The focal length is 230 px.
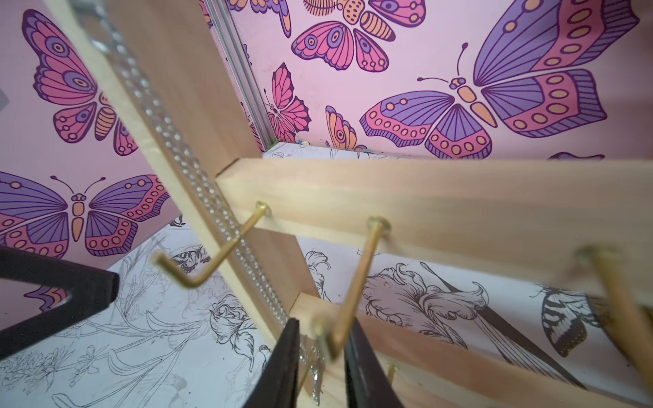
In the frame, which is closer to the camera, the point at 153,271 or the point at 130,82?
the point at 130,82

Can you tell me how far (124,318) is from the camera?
287mm

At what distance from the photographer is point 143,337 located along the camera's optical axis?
0.852ft

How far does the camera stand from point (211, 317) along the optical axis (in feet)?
0.84

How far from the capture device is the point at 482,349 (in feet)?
0.57

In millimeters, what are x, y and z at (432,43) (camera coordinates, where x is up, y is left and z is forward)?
(198, -151, 310)

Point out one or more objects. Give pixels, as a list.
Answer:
- necklace (170, 130)

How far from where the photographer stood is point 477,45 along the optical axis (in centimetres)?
28.4

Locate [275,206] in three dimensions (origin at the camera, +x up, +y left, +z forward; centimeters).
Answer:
(-0.2, 1.5, 7.6)

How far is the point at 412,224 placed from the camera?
2.22 inches

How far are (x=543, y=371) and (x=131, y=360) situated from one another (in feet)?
1.20

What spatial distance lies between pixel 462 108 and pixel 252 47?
0.44 m

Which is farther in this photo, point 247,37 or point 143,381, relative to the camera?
point 247,37

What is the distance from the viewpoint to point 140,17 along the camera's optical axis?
62 millimetres

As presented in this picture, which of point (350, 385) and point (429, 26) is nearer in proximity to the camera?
point (350, 385)

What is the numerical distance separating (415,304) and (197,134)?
0.21 meters

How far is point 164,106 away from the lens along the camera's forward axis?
2.71 inches

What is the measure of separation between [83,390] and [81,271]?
239 mm
